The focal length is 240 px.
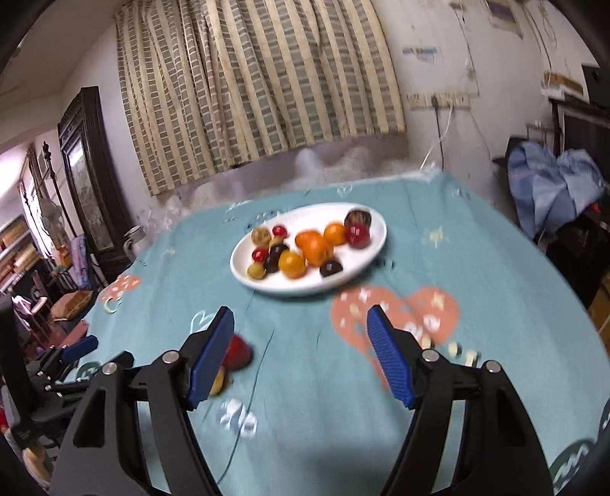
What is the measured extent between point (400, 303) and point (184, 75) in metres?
1.265

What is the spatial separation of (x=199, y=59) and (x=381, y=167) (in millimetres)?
1035

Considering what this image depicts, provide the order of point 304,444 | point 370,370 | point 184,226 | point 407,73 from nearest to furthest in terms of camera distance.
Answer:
1. point 304,444
2. point 370,370
3. point 184,226
4. point 407,73

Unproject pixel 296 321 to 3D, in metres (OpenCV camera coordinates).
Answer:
(-0.007, 0.084, 0.268)

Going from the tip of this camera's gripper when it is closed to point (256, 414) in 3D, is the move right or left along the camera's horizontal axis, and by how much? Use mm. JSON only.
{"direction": "left", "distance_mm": 43}

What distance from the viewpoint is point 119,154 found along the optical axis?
1170 mm

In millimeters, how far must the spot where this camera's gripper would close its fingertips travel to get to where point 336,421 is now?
109

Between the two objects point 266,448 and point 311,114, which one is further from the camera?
point 311,114

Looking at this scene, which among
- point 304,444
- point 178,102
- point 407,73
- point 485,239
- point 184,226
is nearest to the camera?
point 304,444

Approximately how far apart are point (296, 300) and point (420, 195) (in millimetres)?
348

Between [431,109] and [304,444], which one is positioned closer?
[304,444]

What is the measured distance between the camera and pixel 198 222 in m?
0.703

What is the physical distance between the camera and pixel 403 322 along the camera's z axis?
219mm

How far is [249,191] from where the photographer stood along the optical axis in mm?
1216

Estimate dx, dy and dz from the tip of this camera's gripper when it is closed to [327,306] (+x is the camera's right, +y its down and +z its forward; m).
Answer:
(0.029, 0.032, 0.147)

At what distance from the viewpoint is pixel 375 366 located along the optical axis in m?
0.185

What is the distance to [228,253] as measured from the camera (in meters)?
0.465

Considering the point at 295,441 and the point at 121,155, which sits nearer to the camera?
the point at 295,441

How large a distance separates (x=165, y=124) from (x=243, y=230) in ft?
3.337

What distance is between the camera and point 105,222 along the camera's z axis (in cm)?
121.1

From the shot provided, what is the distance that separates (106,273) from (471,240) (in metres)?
2.252

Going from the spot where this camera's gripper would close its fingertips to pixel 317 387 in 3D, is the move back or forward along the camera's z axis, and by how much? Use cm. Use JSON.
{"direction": "forward", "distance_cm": 5.7}

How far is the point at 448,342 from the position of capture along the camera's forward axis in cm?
17.8

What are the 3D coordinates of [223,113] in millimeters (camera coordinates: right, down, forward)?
(-350, -609, 880)

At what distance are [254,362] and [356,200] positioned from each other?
42.4 centimetres

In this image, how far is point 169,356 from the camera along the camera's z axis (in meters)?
0.069

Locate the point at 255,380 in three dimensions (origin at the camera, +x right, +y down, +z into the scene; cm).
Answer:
(-4.7, 13.2, 20.6)
